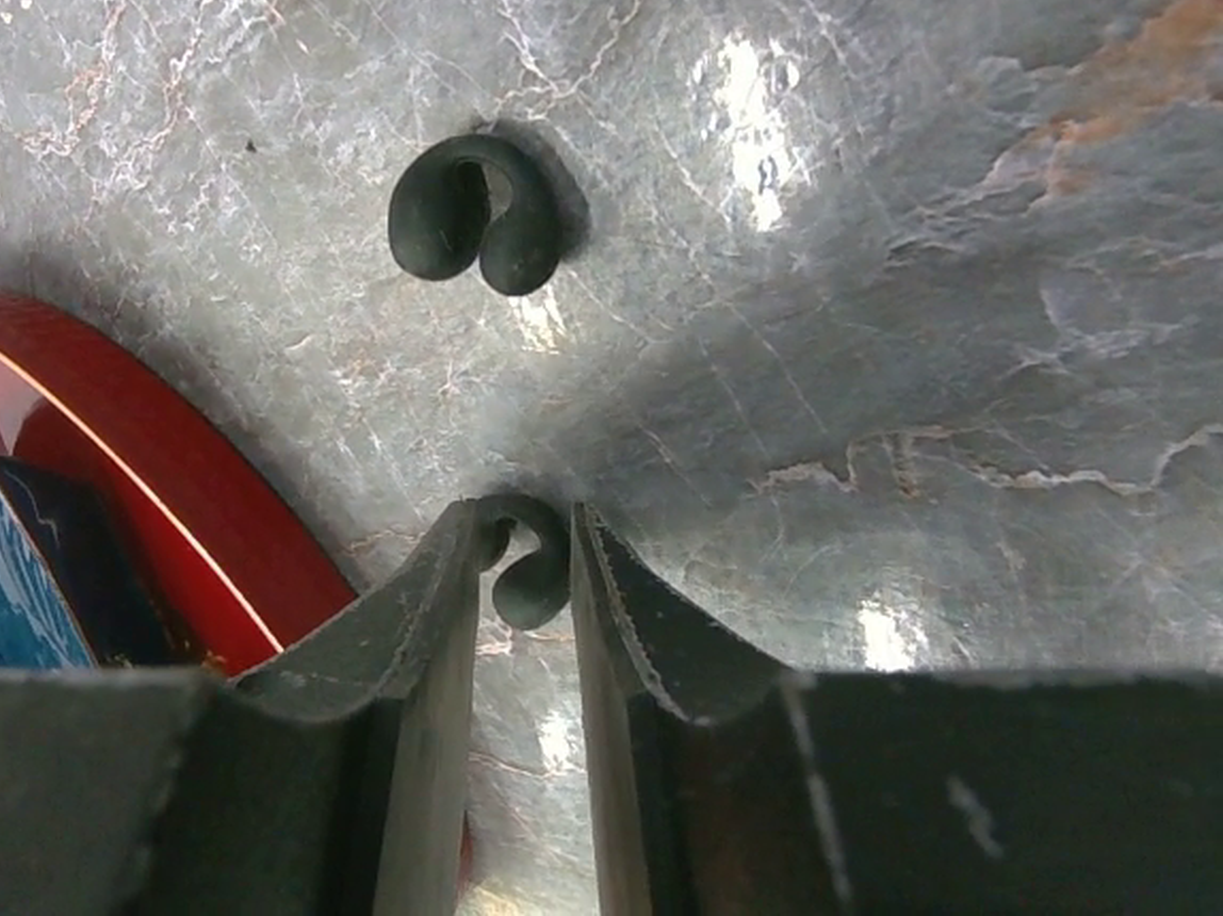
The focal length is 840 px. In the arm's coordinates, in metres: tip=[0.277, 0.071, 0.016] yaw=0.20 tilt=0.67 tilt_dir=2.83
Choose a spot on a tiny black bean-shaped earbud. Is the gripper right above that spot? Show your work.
Tiny black bean-shaped earbud: at (540, 580)
Spot straight below the gripper: (544, 505)
Gap right in the image: about 0.004 m
Gap up in the image: about -0.012 m
Image right, in the arm's axes = (cos(yaw), sin(yaw)) = (cos(0.20), sin(0.20)) = (0.980, 0.199)
Image up, in the arm's axes = (-sin(yaw), cos(yaw)) = (-0.199, 0.980)
Move = gap right * image right + gap up * image up = 0.004 * (0.980, 0.199) + (-0.012) * (-0.199, 0.980) = (0.006, -0.011) m
New position = tip + move = (0.277, 0.071) + (0.006, -0.011) = (0.283, 0.060) m
Distance to move = sqrt(0.006^2 + (-0.011)^2) = 0.013 m
Lined up (within 0.02 m)? 0.013 < 0.02, so yes
